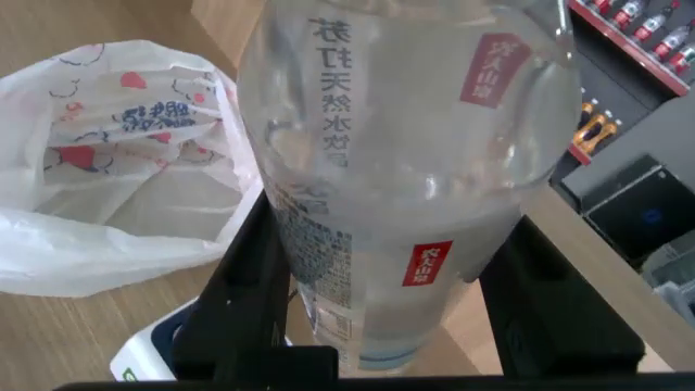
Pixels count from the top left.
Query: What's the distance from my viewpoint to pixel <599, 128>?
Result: 67.7 inches
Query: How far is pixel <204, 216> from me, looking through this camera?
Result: 17.9 inches
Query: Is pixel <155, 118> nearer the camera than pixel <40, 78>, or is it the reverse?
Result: pixel <40, 78>
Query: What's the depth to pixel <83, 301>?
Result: 12.5 inches
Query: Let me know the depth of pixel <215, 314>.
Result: 3.0 inches
